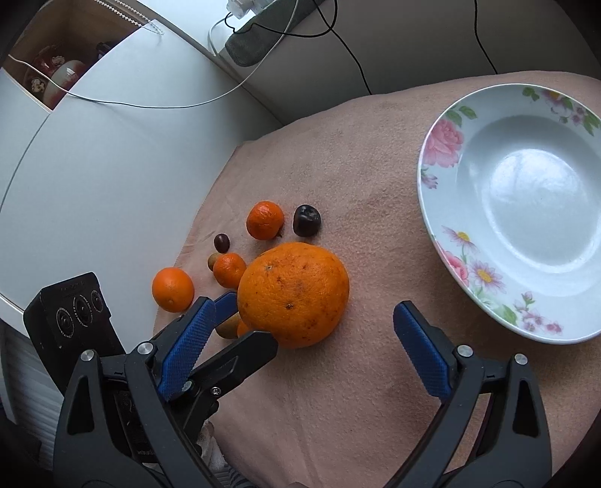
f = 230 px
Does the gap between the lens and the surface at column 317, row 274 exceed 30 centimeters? Nope.
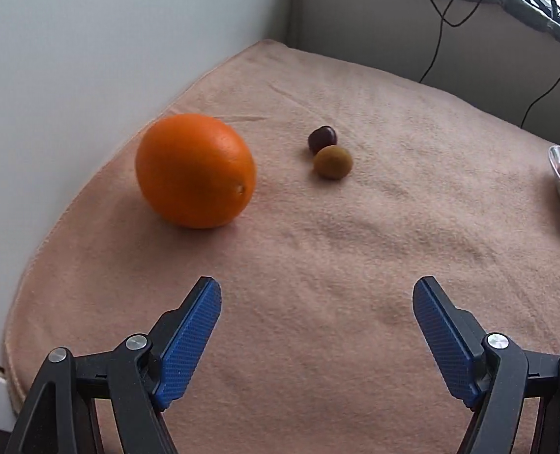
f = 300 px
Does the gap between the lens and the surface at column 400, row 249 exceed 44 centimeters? Nope.
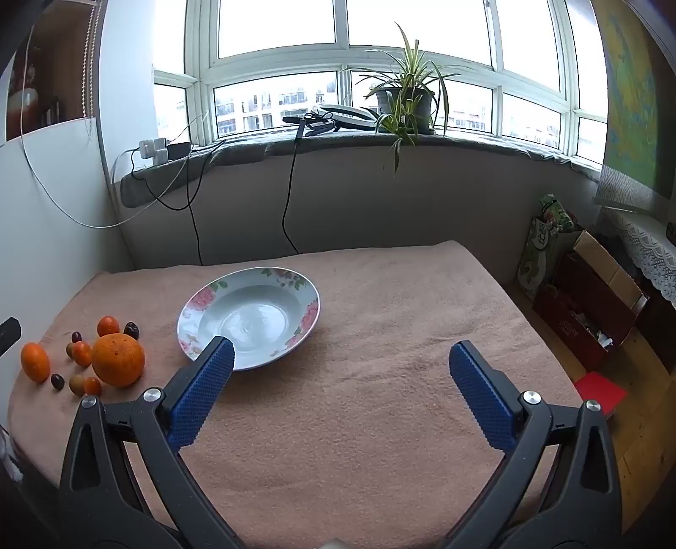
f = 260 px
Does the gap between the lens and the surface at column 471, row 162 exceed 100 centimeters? Nope.
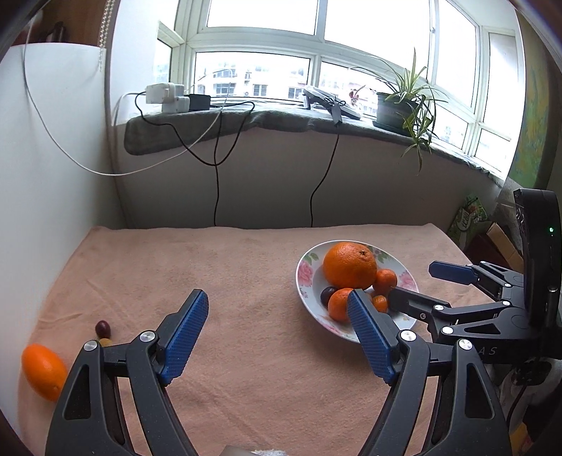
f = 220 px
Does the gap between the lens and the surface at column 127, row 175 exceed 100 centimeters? Nope.
